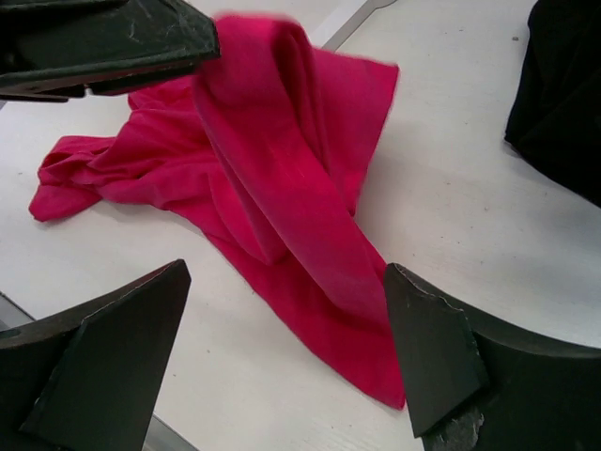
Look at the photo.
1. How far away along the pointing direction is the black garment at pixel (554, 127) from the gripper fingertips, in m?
Still 0.149 m.
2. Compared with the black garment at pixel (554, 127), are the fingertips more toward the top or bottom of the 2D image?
The fingertips are closer to the bottom edge than the black garment at pixel (554, 127).
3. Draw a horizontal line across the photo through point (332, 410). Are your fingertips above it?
Yes.
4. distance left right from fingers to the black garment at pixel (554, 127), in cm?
Should be 19.3 cm to the right.
